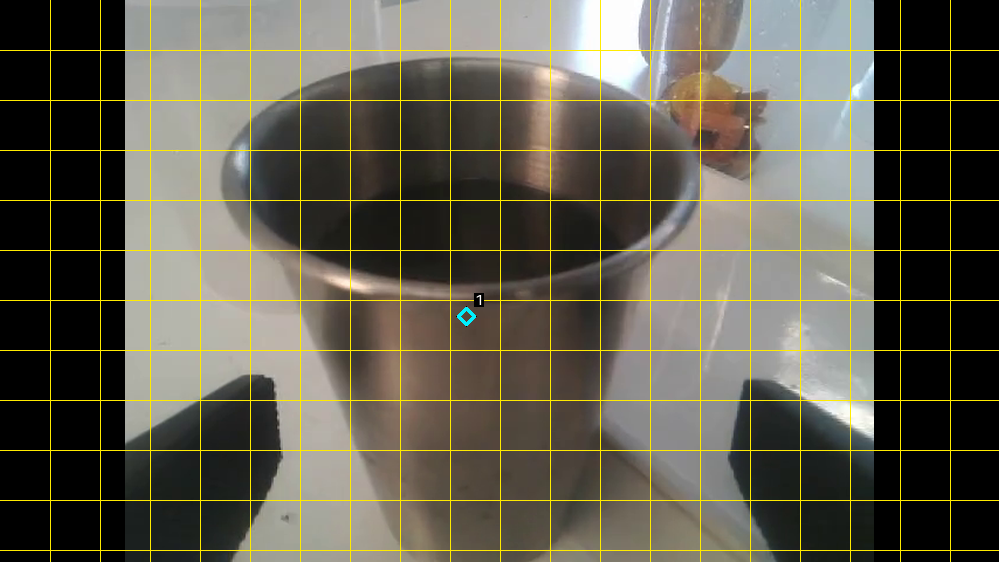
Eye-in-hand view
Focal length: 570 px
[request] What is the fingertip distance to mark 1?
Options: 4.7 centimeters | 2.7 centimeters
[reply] 4.7 centimeters
